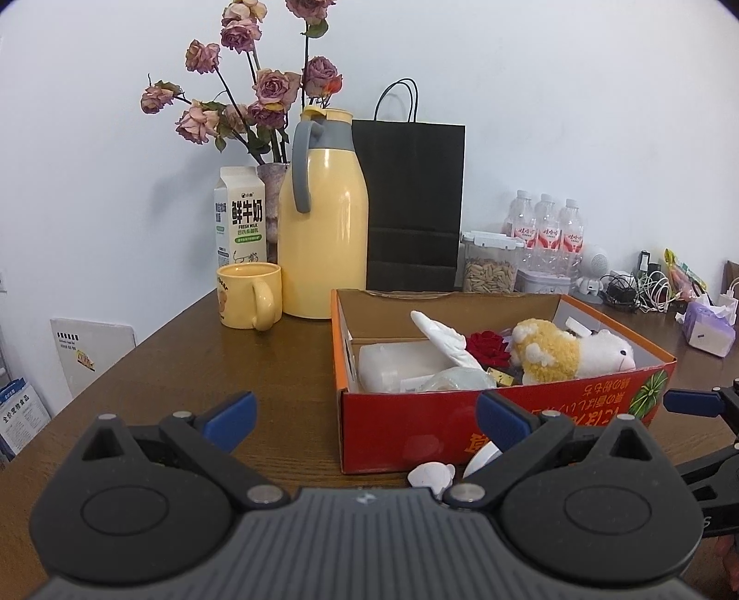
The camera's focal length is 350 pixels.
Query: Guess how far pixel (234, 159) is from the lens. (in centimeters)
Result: 67 cm.
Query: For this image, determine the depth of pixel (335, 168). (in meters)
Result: 0.45 m.
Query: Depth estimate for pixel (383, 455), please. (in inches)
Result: 8 in.
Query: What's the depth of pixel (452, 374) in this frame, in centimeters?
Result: 24 cm.
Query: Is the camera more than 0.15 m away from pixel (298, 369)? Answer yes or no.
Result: Yes.
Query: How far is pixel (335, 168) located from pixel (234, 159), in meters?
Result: 0.36 m.
